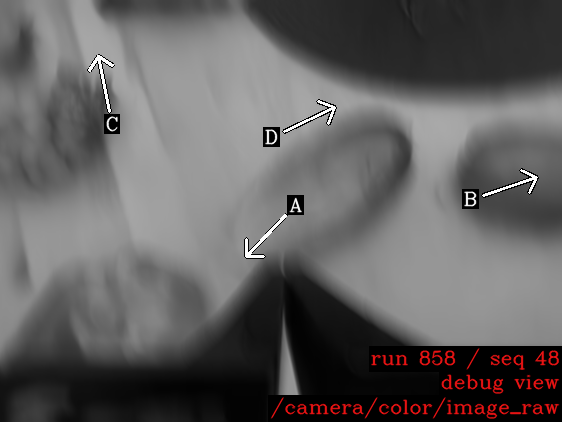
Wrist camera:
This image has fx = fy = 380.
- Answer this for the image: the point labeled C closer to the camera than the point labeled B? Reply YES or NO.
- NO
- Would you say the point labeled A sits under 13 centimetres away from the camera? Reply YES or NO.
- NO
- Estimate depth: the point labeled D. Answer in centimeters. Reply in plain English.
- Estimated at 25.9 centimetres.
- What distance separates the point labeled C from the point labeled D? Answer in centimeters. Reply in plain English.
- approx 20.5 centimetres
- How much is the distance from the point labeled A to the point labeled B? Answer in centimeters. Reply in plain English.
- Around 14.2 centimetres.
